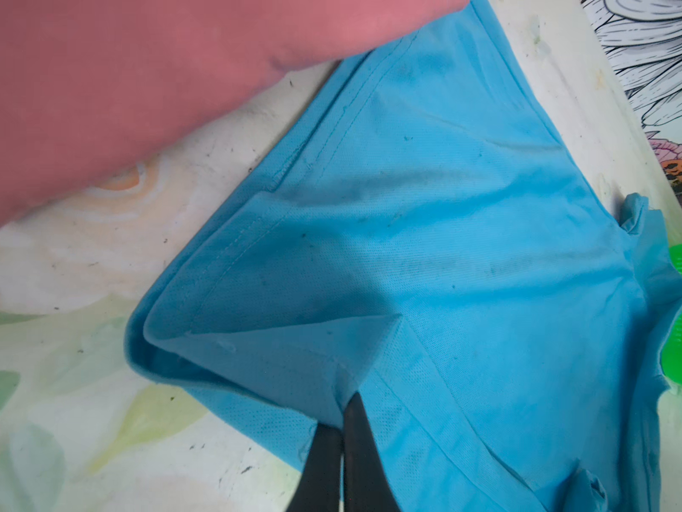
1. What depth would a depth sensor at the camera report for pixel (566, 158)? A rough figure will do.
It's 29 cm away.
2. Camera-to-pixel (641, 146) range? A rough figure will do.
I'd say 43 cm.
3. So how far away from us is pixel (344, 169) in this picture? A rough figure will do.
About 17 cm.
